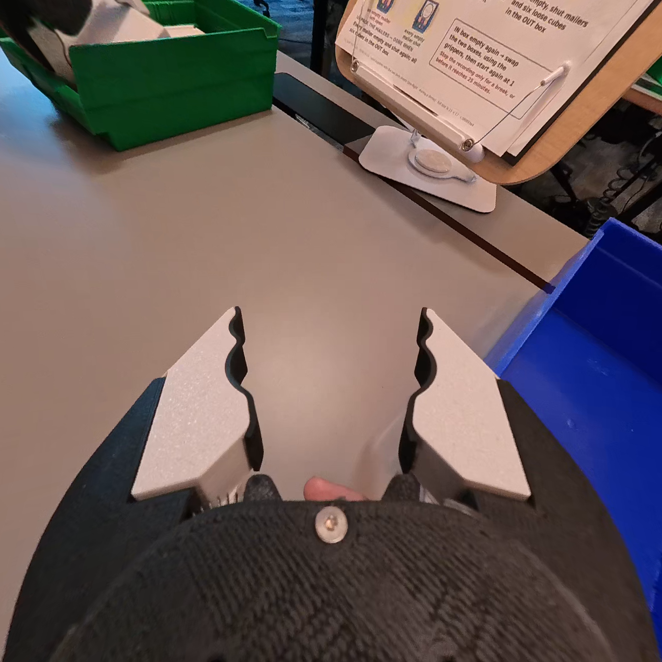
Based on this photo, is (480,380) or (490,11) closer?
(480,380)

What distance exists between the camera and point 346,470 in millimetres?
216

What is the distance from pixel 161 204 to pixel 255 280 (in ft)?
0.512

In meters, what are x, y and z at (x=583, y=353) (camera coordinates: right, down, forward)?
(0.281, 0.025, 0.308)

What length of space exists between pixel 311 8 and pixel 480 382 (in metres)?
5.057

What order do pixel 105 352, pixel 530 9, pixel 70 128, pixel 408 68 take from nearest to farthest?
1. pixel 105 352
2. pixel 530 9
3. pixel 408 68
4. pixel 70 128

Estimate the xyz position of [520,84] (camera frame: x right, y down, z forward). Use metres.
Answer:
(0.185, -0.241, 0.271)

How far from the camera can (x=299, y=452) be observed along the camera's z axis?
0.217 meters

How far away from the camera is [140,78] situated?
0.319 meters

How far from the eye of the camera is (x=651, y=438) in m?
0.266

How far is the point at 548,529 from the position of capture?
0.053m

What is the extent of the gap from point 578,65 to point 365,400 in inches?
13.91

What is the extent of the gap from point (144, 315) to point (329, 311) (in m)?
0.171

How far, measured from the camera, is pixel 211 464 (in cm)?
6.3

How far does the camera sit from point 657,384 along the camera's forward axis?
30.2 cm

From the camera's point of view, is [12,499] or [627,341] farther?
[627,341]

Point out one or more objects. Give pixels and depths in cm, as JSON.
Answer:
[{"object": "green bin", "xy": [171, 82], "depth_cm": 34.4}, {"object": "grey table", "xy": [179, 250], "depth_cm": 29.5}, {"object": "blue bin", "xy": [591, 358], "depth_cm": 30.6}, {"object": "instruction sheet", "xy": [501, 71], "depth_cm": 27.7}]

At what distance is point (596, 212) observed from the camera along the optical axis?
173.3 cm
